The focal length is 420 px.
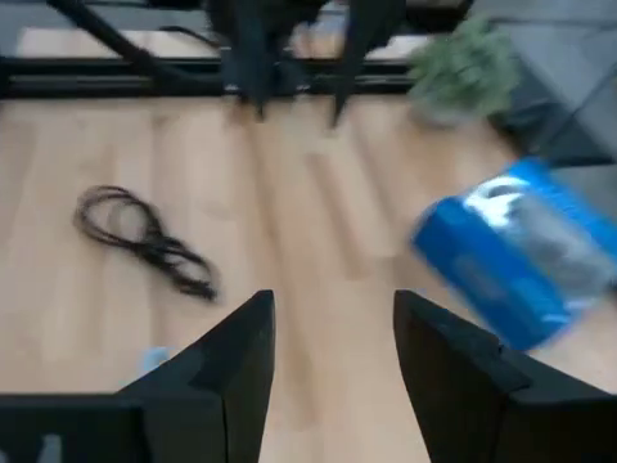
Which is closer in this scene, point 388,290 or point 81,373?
point 81,373

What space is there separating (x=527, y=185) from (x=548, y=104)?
247 mm

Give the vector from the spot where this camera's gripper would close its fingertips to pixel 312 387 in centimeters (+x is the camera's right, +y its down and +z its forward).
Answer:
(-0.5, 12.4, 26.9)

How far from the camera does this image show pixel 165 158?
0.535 m

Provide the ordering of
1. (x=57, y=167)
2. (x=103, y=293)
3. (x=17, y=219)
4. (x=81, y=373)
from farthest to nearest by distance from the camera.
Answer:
(x=57, y=167)
(x=17, y=219)
(x=103, y=293)
(x=81, y=373)

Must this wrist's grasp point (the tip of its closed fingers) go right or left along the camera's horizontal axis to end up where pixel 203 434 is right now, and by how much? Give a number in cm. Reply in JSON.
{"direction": "left", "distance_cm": 2.1}

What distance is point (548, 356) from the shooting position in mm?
432

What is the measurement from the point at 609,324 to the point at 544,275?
0.455 ft

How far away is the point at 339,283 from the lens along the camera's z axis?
45.2 cm

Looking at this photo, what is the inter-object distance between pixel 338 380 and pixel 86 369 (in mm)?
227

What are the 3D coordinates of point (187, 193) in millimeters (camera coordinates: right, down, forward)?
(-148, -46, 503)

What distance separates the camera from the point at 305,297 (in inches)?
17.17

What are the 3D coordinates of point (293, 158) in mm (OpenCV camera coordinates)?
(-20, -98, 565)

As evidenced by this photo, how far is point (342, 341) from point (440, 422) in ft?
1.104

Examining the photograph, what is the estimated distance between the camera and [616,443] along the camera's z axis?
0.044 meters

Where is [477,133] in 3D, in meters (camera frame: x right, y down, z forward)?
(0.268, -0.156, 0.660)

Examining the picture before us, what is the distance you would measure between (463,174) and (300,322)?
0.336 metres

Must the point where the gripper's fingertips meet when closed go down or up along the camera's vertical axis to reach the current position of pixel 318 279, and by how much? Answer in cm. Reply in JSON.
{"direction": "down", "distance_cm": 3.3}

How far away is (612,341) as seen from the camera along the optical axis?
45.4 centimetres

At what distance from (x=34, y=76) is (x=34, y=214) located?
0.251 meters

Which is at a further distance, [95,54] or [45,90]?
[95,54]

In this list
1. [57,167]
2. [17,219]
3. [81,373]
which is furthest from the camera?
[57,167]

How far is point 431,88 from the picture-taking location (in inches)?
23.12

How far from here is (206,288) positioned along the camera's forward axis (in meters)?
0.417

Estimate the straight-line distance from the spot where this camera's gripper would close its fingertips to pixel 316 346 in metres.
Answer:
0.309

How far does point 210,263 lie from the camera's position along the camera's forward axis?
0.446m

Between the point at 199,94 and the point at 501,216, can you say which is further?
the point at 199,94
